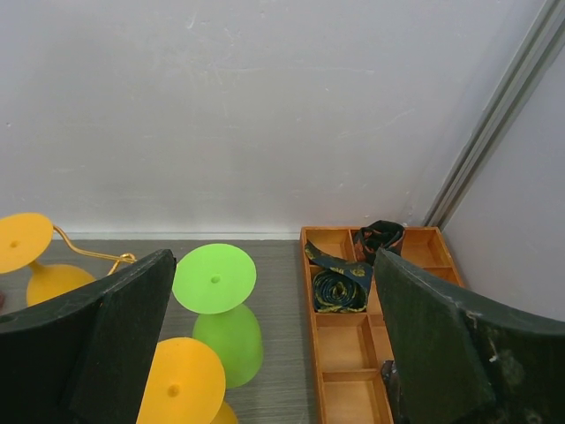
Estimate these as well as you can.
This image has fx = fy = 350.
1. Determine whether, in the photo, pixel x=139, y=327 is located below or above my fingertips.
Below.
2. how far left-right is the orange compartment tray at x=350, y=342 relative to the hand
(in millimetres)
115 mm right.
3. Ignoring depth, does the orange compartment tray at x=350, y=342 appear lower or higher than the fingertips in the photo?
Lower.
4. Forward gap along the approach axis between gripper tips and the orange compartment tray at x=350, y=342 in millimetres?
~114 mm.
